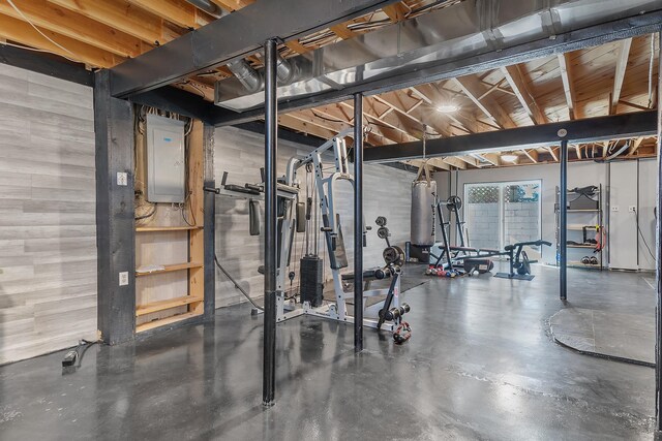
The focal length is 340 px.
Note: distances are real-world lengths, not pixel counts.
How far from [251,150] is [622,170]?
840 cm

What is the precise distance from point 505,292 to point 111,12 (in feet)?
19.5

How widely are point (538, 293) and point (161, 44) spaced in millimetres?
5948

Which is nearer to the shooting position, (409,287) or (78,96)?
(78,96)

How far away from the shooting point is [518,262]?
689cm

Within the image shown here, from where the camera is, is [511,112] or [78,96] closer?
[78,96]

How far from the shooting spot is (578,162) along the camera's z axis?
8234mm

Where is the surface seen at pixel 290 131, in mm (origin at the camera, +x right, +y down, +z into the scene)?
(-678, -1476, 5621)

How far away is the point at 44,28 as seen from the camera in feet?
8.87

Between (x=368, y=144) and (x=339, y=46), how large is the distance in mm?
4100

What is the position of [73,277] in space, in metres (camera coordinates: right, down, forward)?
(-2.34, 0.52, 3.09)

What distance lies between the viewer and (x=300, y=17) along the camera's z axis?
202cm

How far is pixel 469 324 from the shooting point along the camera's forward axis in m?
3.87

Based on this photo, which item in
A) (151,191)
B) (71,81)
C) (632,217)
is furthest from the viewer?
(632,217)

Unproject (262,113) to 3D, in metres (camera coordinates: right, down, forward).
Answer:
(-0.75, -1.17, 3.69)

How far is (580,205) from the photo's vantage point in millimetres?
8117

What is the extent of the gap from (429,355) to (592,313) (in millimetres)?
2634

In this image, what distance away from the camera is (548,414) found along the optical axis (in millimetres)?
2094

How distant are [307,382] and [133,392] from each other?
1.19 meters

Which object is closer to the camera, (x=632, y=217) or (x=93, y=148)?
(x=93, y=148)

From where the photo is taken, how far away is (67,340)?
3.06 m

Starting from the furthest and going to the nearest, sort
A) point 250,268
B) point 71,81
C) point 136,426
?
point 250,268 > point 71,81 > point 136,426

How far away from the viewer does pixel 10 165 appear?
2.73m
